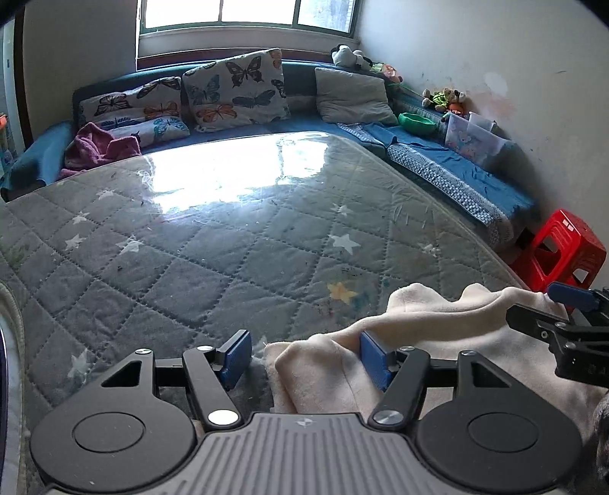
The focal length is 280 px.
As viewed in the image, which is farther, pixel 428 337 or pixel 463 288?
pixel 463 288

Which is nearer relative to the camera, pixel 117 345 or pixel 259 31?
pixel 117 345

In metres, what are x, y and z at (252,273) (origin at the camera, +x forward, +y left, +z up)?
(0.214, 0.041, -0.005)

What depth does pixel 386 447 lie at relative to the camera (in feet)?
0.170

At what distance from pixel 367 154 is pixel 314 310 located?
32.7cm

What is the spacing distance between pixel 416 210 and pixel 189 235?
25.4 cm

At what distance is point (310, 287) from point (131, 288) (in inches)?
5.48

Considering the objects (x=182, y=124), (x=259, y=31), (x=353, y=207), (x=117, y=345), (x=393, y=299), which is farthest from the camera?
(x=259, y=31)

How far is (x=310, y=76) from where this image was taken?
63.26 inches

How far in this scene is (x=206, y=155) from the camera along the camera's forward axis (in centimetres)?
35.9

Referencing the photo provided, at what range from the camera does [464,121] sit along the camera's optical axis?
140.7cm

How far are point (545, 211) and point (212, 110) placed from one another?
6.951 ft

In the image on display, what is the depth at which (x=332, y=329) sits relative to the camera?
0.188 m

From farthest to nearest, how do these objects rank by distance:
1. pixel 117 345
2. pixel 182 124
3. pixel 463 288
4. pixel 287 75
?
pixel 287 75 > pixel 182 124 > pixel 463 288 > pixel 117 345

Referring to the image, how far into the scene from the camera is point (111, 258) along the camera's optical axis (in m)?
0.204

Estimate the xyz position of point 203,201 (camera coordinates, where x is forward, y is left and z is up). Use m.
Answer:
(0.277, 0.107, 0.068)

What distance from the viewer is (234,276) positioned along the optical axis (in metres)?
0.210

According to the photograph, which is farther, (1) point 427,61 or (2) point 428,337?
(1) point 427,61

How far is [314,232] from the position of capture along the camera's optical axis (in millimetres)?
261

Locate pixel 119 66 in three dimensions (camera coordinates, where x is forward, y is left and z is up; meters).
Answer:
(1.077, 1.110, 1.190)

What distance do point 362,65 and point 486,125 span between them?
1046 mm

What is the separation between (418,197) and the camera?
344 mm

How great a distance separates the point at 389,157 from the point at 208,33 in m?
1.795
